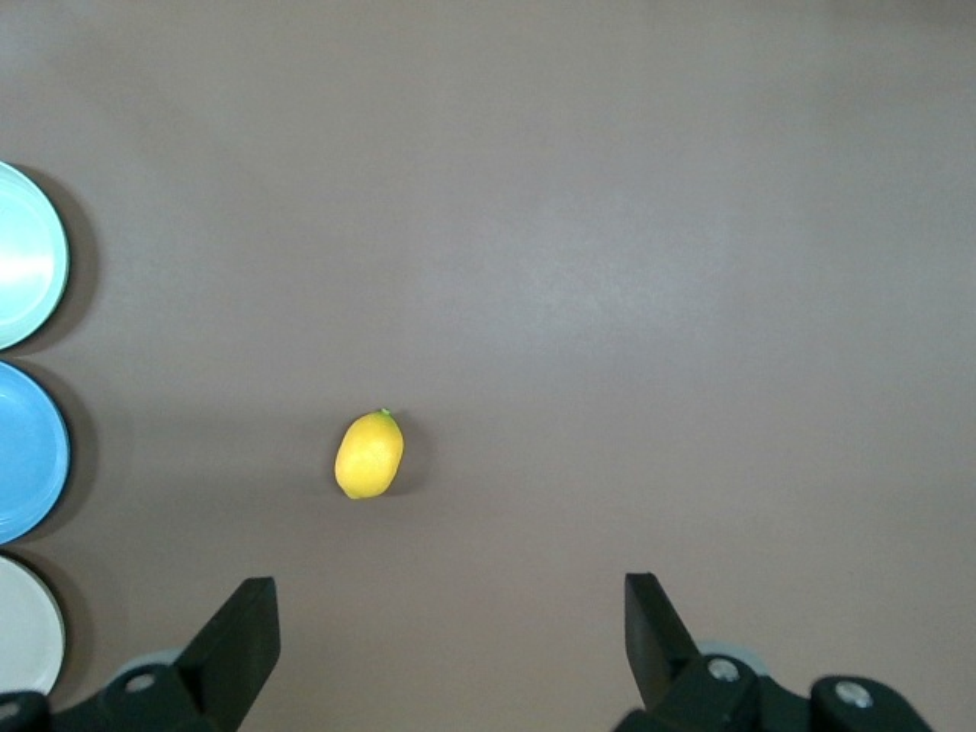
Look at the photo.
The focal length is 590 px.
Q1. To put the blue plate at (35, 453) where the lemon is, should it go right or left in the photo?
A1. Right

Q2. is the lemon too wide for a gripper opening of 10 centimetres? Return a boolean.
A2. False

